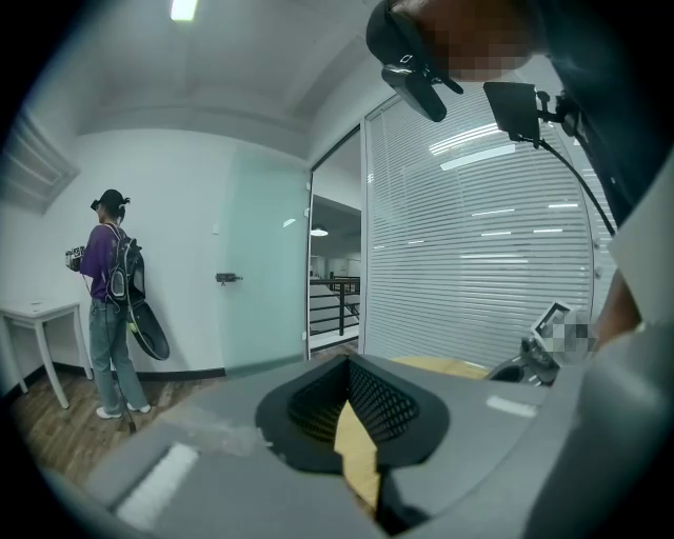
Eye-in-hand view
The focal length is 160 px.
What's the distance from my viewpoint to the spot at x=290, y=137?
Close to 153.3 centimeters.

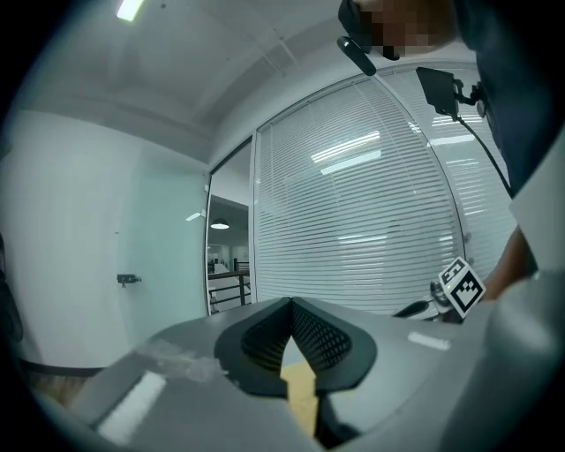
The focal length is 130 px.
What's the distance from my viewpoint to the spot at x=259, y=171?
Close to 94.3 centimeters.

